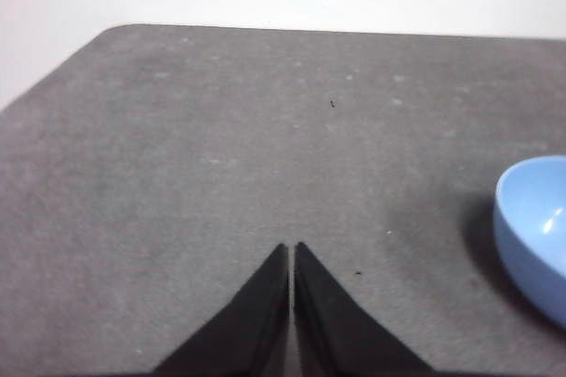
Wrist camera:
fingertip-to-blue bowl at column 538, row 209 distance	25 centimeters
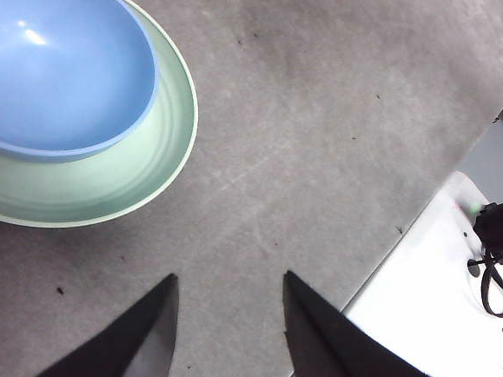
fingertip-to-green plate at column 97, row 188 distance	18 centimeters
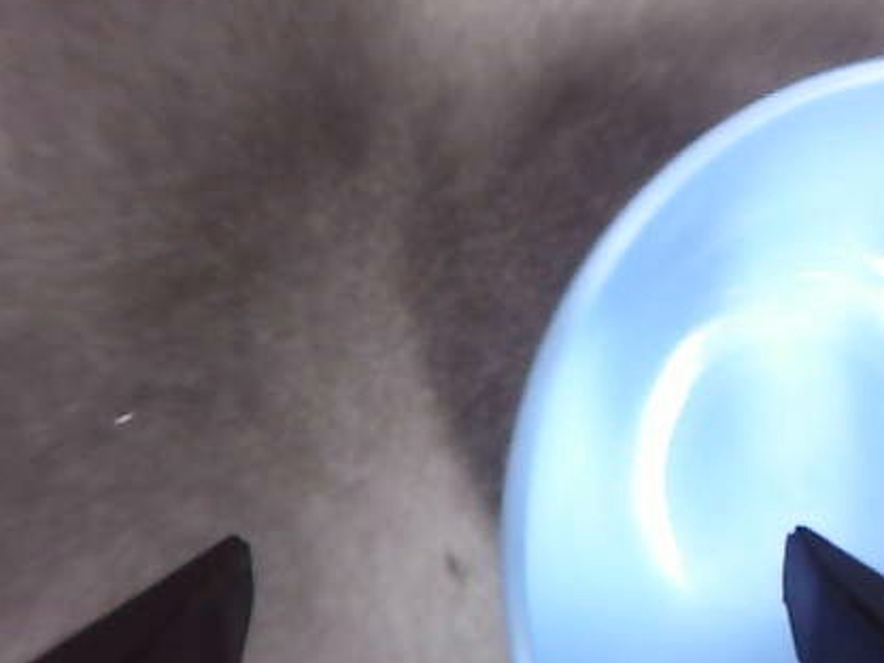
fingertip-to-blue bowl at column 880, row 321 distance	10 centimeters
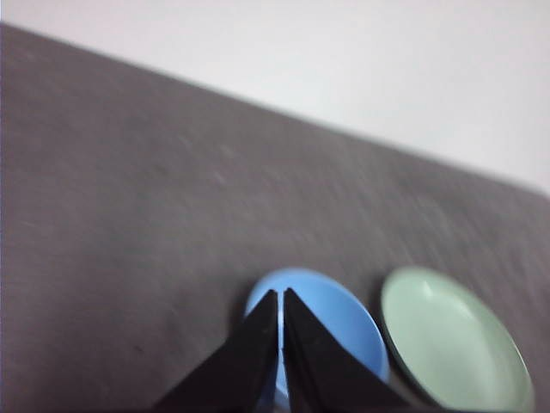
fingertip-to-green plate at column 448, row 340 distance	44 centimeters
